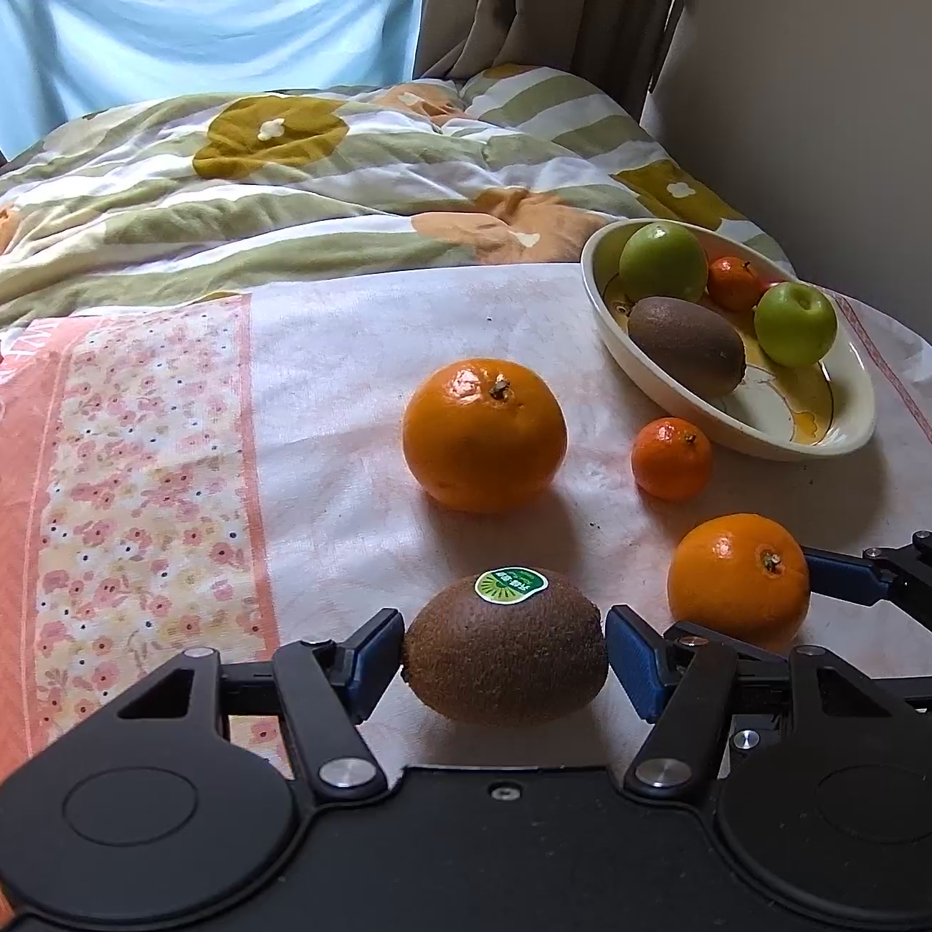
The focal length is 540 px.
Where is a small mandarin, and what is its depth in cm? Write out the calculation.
Location: (672, 459)
Opposite edges: (671, 417), (671, 502)
Size in pixels = 502 - 417 = 85 px
Actual size ≈ 3.7 cm
Depth = focal length * actual size / size in pixels = 540 * 3.7 / 85 = 23.5 cm
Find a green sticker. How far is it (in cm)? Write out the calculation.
Location: (510, 584)
Opposite edges: (474, 586), (548, 586)
Size in pixels = 548 - 474 = 74 px
Actual size ≈ 2.0 cm
Depth = focal length * actual size / size in pixels = 540 * 2.0 / 74 = 14.6 cm
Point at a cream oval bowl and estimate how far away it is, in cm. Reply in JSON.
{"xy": [852, 438], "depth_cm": 24.1}
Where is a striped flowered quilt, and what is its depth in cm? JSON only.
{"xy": [264, 180], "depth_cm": 61.7}
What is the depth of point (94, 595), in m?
0.16
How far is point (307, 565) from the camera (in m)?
0.19
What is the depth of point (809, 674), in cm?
8.3
